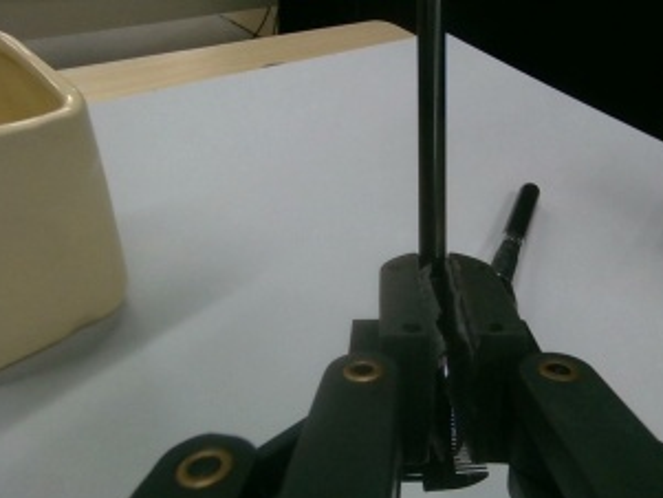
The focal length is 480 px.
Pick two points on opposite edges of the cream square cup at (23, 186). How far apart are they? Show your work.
Real size: about 12.7 cm
Edge pixels: (23, 45), (23, 358)
Size in pixels = 358 - 45 = 313 px
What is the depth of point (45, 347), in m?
0.211
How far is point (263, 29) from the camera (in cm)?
187.7
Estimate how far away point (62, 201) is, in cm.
17.6
